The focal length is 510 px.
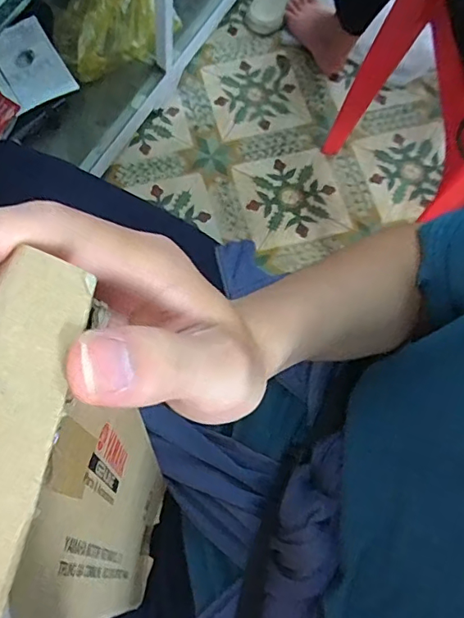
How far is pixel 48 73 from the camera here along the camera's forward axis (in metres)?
0.969

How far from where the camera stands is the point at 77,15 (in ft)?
3.167

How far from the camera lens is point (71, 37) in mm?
970

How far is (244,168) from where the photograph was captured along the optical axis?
1.129 metres

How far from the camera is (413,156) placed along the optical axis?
46.35 inches

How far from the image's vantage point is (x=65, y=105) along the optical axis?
38.38 inches

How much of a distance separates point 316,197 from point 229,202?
18.9 cm

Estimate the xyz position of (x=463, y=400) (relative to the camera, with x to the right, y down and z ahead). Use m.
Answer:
(0.133, 0.054, 0.318)

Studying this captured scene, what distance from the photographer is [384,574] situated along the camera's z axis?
33.3 centimetres

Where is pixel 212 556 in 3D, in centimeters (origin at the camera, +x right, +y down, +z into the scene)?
(-1.8, 20.7, 42.0)

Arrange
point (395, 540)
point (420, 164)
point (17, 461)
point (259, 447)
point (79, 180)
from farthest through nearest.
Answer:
point (420, 164)
point (79, 180)
point (259, 447)
point (395, 540)
point (17, 461)

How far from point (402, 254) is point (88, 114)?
2.817 feet

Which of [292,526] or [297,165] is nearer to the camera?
[292,526]

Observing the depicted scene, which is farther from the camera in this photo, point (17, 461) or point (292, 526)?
point (292, 526)

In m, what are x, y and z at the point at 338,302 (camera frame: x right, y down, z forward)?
(0.059, -0.004, 0.303)

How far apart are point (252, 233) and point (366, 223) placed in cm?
24.0

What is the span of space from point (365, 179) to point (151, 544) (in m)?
0.938

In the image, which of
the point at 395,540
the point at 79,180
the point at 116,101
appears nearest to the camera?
the point at 395,540

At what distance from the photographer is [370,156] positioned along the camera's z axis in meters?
1.169

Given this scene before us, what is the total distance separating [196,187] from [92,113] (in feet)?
0.870

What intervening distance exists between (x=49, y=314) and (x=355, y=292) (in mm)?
228

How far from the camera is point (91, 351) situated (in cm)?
11.7

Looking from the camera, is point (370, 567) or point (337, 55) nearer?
point (370, 567)
